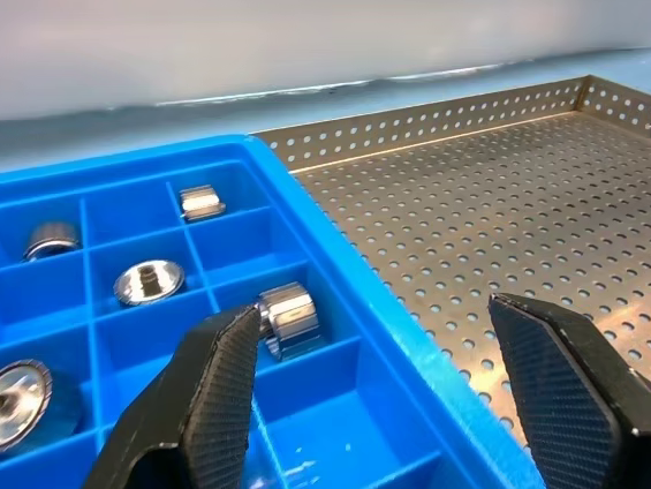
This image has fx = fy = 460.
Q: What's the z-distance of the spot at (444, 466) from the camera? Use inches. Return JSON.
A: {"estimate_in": 6}
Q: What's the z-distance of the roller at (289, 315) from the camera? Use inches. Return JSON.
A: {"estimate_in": 8}
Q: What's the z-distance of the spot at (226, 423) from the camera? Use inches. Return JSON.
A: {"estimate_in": 3}
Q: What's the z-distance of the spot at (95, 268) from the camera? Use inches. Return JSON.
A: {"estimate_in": 9}
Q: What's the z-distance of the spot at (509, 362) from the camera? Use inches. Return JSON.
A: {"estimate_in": 4}
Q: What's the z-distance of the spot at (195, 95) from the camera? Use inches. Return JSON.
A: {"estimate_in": 20}
